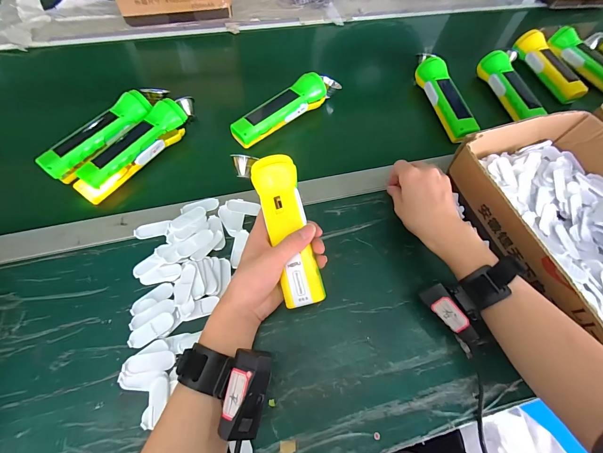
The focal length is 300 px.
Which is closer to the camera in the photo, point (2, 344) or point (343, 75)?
point (2, 344)

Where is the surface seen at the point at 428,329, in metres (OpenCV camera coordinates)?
(0.154, 0.124, 0.359)

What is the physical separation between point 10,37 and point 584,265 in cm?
97.6

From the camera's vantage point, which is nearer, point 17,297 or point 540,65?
point 17,297

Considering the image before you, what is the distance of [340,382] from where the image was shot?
12.79 inches

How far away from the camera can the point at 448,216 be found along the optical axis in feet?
1.110

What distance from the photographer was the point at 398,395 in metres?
0.323

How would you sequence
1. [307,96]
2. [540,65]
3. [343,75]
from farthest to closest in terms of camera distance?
[343,75] > [540,65] > [307,96]

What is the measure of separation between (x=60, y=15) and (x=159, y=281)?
619 millimetres

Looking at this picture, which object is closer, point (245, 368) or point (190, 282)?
point (245, 368)

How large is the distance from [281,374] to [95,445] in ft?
0.620

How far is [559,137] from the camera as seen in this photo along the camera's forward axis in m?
0.465

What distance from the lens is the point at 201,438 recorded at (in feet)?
0.834

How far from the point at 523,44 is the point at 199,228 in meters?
0.728

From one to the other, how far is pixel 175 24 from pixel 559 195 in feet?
2.426

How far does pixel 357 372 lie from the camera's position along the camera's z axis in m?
0.331

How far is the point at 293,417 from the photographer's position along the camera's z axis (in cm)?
31.0

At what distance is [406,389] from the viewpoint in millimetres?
327

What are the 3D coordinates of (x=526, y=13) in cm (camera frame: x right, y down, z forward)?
(56.9, -53.7, 75.1)

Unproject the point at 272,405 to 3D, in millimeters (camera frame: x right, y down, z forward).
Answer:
(-30, 188, 312)

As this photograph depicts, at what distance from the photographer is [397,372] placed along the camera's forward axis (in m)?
0.333

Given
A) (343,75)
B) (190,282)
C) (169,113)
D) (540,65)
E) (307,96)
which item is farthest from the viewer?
(343,75)

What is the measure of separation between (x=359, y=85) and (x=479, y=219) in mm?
716
